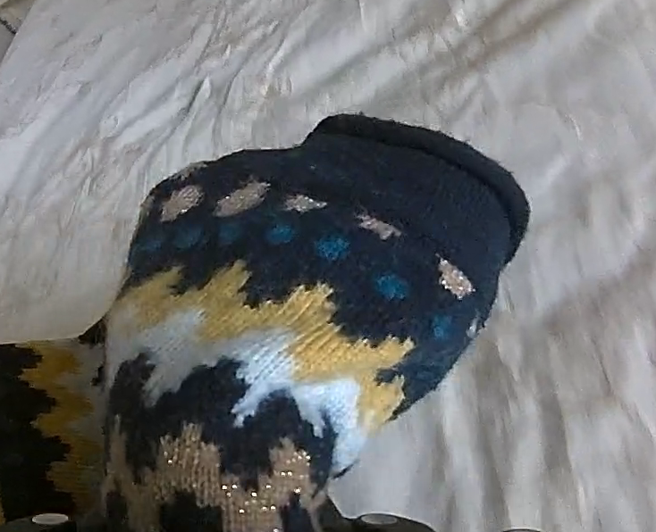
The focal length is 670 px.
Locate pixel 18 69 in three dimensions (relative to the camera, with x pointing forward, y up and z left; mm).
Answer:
(781, 271, 395)

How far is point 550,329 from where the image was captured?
27.7 centimetres

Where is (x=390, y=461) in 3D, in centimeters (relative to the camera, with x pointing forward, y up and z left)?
(27.9, -8.4, -2.8)

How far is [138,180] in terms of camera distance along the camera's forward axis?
0.500 m

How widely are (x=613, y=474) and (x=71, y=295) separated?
0.387 metres

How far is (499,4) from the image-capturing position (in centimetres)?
41.3

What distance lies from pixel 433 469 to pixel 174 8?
564 mm

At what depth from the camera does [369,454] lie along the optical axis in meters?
0.285

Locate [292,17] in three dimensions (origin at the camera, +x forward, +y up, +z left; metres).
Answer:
(0.522, 0.206, 0.023)

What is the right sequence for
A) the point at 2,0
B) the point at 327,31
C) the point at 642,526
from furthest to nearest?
the point at 2,0, the point at 327,31, the point at 642,526

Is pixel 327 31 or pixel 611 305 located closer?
pixel 611 305

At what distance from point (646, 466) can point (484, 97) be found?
0.227m

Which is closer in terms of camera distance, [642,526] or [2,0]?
[642,526]

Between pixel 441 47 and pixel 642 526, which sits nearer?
pixel 642 526

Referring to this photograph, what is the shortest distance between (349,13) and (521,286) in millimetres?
285

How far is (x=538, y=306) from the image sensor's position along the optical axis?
0.287 metres

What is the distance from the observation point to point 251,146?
0.451 meters

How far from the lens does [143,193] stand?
0.486 metres

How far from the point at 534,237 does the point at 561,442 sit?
0.334 ft

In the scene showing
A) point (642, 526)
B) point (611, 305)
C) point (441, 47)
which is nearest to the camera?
point (642, 526)

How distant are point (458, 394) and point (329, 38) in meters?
0.305

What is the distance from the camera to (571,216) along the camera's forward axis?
303 millimetres

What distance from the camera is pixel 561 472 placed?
239 millimetres
